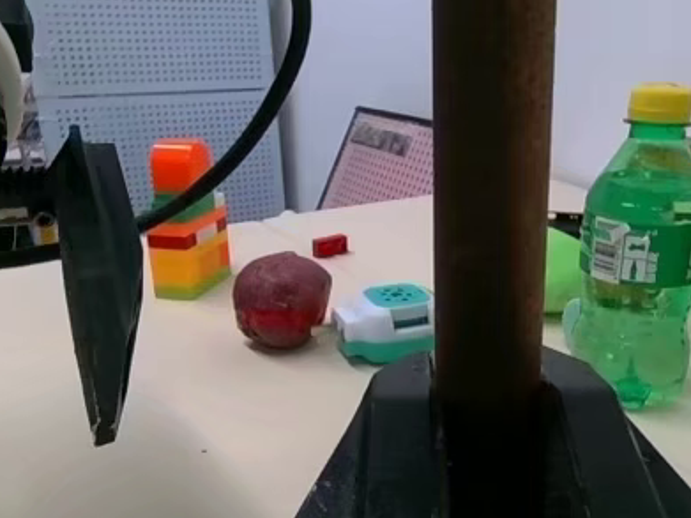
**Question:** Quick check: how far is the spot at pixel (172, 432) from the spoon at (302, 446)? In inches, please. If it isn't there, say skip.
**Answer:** skip

**Question:** Along the camera's depth axis, how much farther is the green bottle at (637, 253) than the spot at pixel (15, 188)? In inches, please. If it isn't there, say skip.
**Answer:** 6.1in

